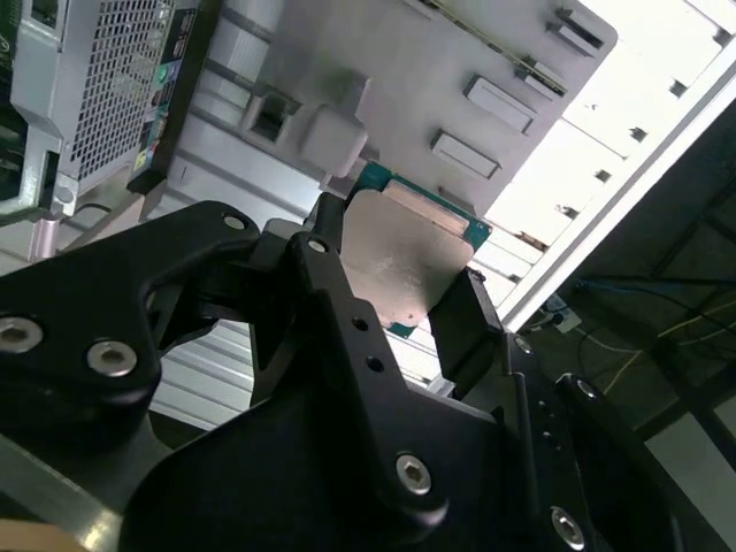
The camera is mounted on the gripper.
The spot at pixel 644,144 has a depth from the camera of 36.7 cm.
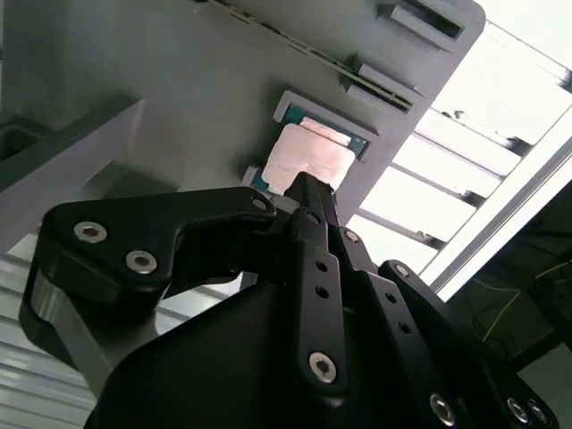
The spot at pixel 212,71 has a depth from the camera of 18.7 cm.
